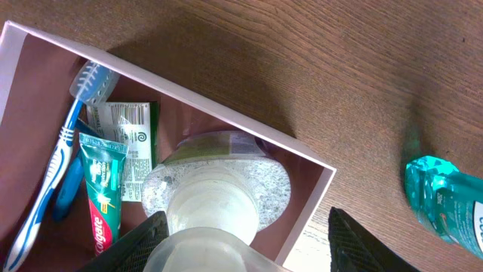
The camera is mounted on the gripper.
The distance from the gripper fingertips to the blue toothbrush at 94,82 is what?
5.8 inches
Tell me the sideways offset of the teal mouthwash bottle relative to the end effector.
6.4 inches to the right
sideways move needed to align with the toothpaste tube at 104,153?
3.7 inches to the left
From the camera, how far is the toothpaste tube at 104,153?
6.7 inches
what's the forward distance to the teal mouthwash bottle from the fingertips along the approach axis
3.4 inches
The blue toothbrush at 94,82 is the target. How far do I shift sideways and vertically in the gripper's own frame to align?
4.1 inches to the left; 1.3 inches up
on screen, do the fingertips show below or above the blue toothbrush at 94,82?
below
